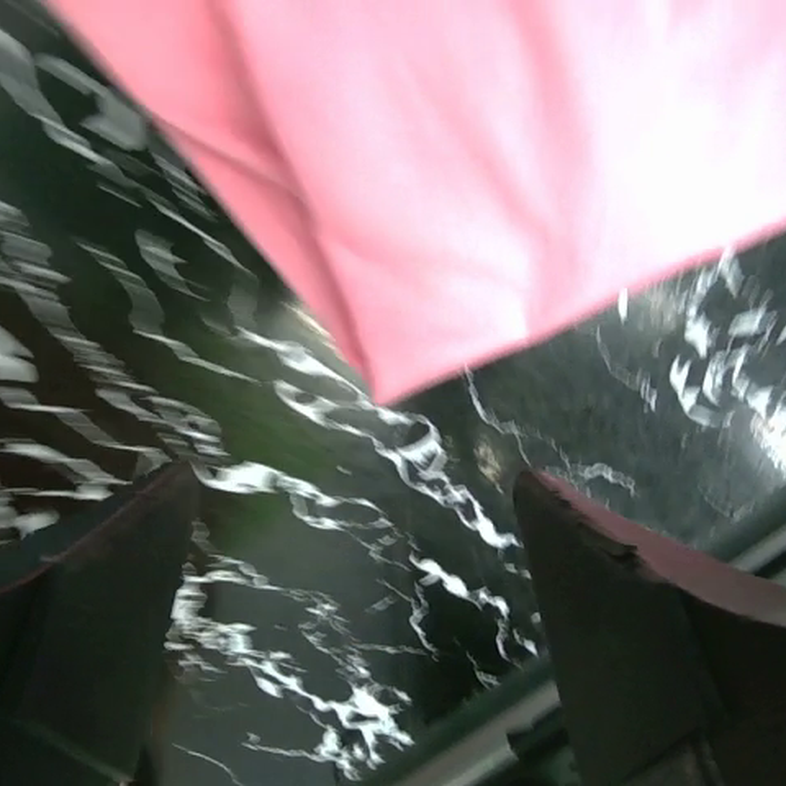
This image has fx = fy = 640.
**How far ahead, along the approach direction, is the pink cloth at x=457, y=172 from the gripper fingers? In centimeters, please. Reply in plain English.**
11.0 centimeters.

**Looking at the image, how far left or right of the fingertips is the pink cloth? In centimeters, please. Reply in plain English.**
Approximately 3.2 centimeters right.

